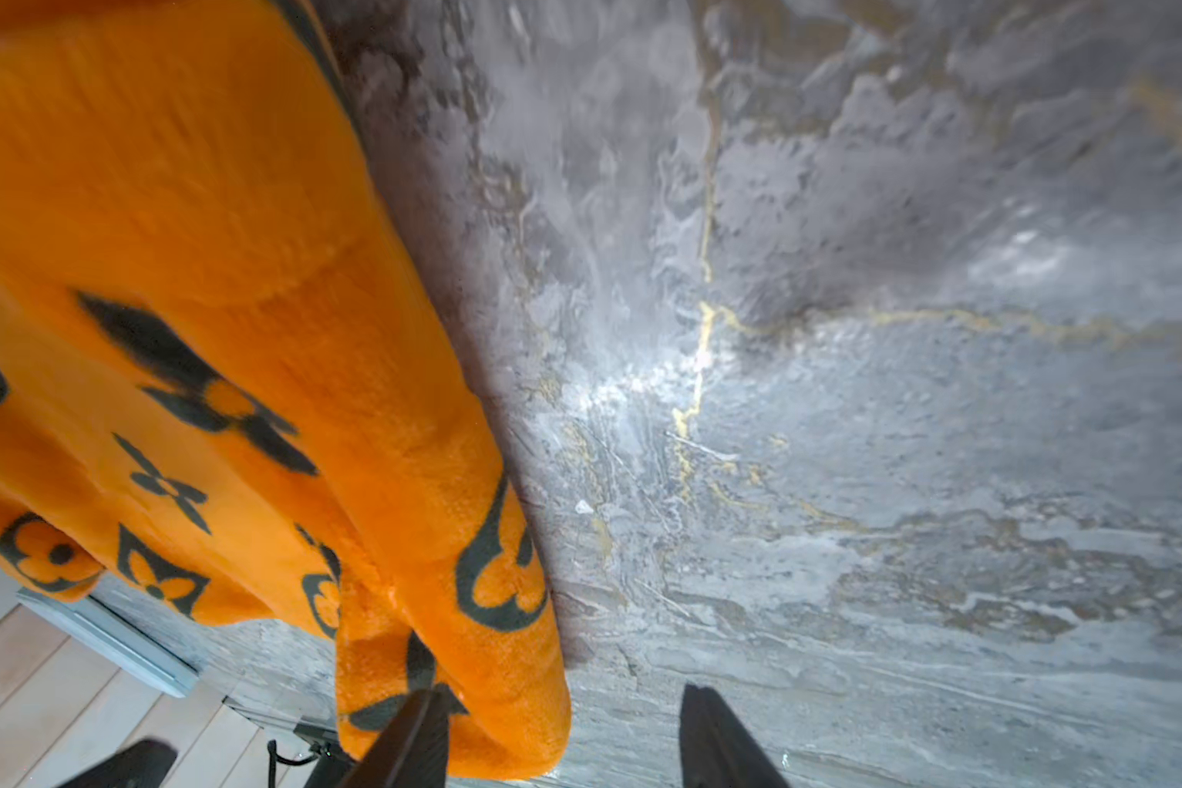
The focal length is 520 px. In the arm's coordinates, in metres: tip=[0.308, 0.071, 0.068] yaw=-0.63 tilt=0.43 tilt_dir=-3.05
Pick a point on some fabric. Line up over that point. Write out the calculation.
Fabric: pixel (143, 151)
Spot straight below the gripper: (653, 475)
Error right in the image ≈ -0.072 m
Error up in the image ≈ 0.079 m
Image right, in the arm's axes = (cos(yaw), sin(yaw)) = (cos(-0.63), sin(-0.63)) = (0.808, -0.589)
Image up, in the arm's axes = (-sin(yaw), cos(yaw)) = (0.589, 0.808)
Move = error right · image right + error up · image up = -0.072 · (0.808, -0.589) + 0.079 · (0.589, 0.808) = (-0.012, 0.106) m
New position = tip + move = (0.308, 0.071) + (-0.012, 0.106) = (0.296, 0.177) m
Distance to move = √((-0.012)² + 0.106²) = 0.107 m
Lined up already (within 0.02 m)? 0.107 ≥ 0.02, so no
